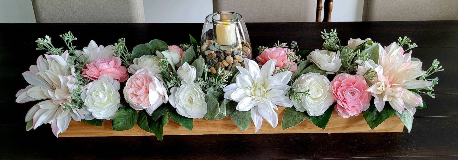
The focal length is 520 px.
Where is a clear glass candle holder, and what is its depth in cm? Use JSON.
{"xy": [225, 41], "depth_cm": 118.5}
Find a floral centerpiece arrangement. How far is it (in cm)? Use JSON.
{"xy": [218, 88], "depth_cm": 115.7}
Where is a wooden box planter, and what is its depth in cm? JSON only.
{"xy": [232, 129], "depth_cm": 121.0}
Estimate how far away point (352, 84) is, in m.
1.139
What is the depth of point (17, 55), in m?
1.611
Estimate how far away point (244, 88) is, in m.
1.129
